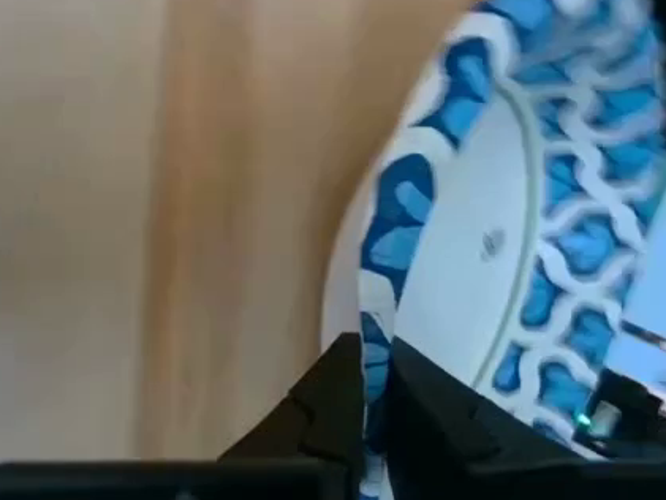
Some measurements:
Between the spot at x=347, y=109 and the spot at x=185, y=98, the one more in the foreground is the spot at x=185, y=98.
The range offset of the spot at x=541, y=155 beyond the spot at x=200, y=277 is 50mm.
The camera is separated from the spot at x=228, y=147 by 109mm.
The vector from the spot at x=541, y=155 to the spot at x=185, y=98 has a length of 119mm.
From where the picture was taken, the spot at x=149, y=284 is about 108mm away.
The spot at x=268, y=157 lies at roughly 118mm from the camera.
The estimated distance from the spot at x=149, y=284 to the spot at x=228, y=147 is 33mm.
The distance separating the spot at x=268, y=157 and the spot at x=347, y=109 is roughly 26mm.
